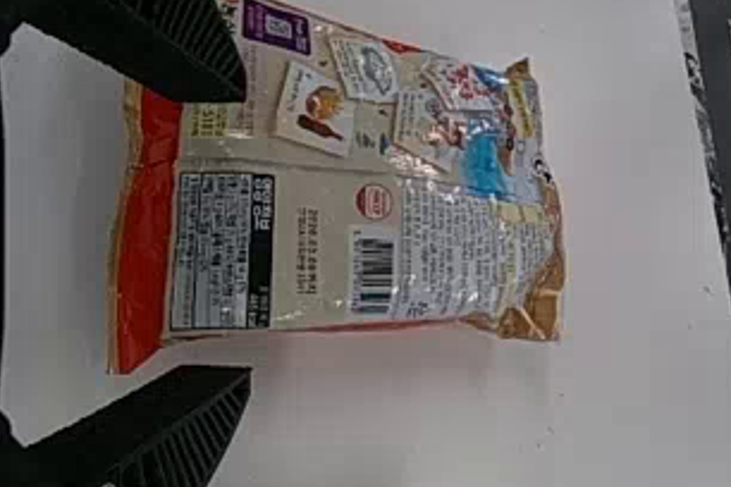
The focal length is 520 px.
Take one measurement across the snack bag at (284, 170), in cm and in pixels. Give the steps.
True size ~ 19.6 cm
Edges: (128, 182), (540, 151)
Size in pixels = sqrt((540 - 128)**2 + (182 - 151)**2) = 413 px
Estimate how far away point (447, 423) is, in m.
0.267
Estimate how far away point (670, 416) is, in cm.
35.5
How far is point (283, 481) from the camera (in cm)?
21.9
